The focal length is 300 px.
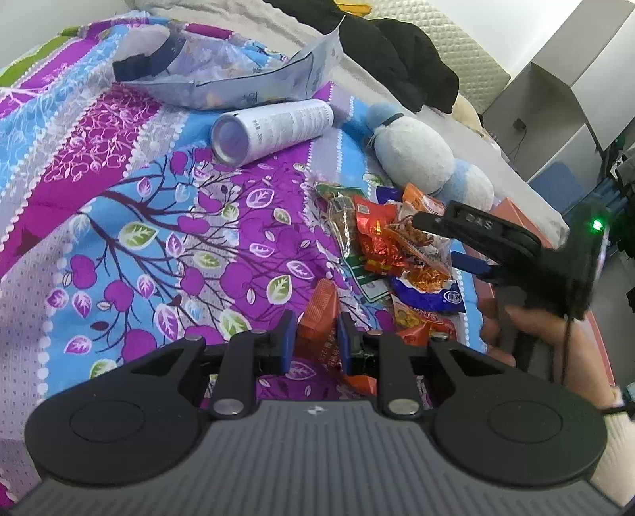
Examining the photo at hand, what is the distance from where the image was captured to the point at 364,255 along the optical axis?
30.7 cm

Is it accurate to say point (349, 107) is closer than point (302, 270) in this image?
No

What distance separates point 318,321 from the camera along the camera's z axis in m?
0.144

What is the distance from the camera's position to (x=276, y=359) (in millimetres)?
93

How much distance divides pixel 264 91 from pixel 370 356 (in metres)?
0.304

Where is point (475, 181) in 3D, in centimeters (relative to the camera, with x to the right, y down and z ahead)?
(25.7, -10.8, 42.9)

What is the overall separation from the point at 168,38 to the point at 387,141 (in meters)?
0.335

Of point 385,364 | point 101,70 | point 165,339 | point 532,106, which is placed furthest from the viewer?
point 532,106

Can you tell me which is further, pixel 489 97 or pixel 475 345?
pixel 489 97

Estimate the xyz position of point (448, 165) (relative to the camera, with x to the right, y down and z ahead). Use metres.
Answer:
(0.203, -0.128, 0.418)

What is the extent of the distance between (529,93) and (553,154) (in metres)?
0.510

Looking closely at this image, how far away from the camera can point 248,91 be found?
290 mm

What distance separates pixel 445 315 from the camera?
317 mm

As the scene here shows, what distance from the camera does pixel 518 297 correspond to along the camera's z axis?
17.9cm

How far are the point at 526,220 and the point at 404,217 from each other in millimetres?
294

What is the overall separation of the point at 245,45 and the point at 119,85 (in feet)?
0.849

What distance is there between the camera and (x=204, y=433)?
4.9 centimetres

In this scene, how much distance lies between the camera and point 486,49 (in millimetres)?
1460

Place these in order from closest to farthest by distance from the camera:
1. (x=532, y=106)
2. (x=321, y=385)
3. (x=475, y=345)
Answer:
(x=321, y=385) < (x=475, y=345) < (x=532, y=106)

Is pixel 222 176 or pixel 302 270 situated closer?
pixel 302 270

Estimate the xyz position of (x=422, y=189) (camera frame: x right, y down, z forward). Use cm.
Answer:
(16.0, -9.0, 43.2)

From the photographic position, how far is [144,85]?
9.59 inches

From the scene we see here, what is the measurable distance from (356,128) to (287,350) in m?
0.445
